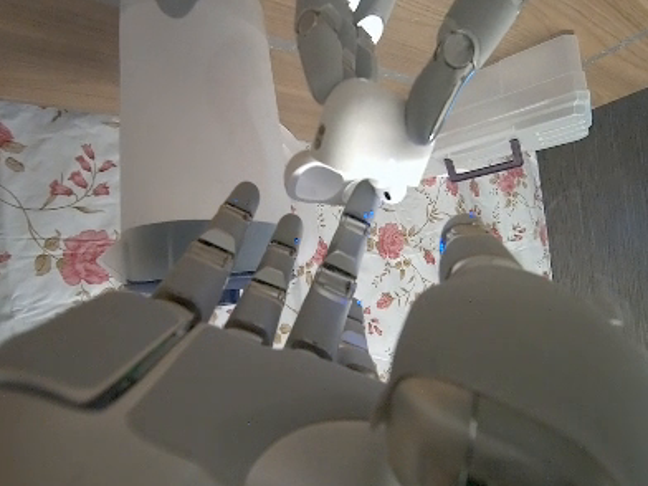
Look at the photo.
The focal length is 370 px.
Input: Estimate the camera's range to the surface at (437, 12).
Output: I'd say 43.7 cm.
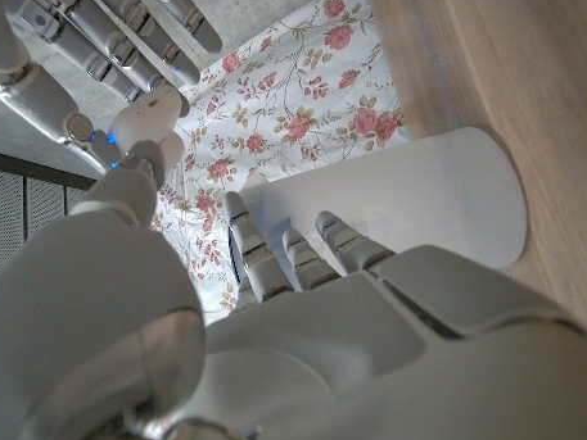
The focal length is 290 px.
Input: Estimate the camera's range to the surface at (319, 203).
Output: I'd say 30.8 cm.
